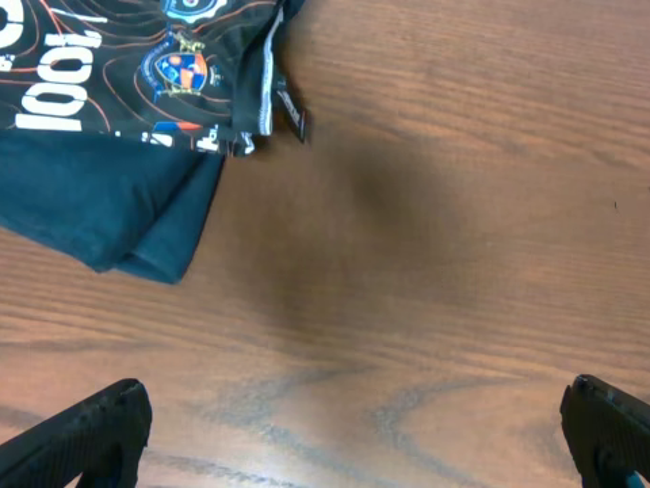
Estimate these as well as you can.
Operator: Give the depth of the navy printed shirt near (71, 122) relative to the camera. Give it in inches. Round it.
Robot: Estimated at 10 in.
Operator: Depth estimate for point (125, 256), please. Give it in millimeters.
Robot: 311 mm or so.
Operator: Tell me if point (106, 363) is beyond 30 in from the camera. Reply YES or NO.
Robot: NO.
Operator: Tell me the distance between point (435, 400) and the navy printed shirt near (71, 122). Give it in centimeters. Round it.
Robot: Approximately 28 cm.
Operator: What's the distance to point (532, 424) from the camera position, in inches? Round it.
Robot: Around 11 in.
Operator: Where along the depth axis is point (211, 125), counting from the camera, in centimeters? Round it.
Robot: The camera is 27 cm from point (211, 125).
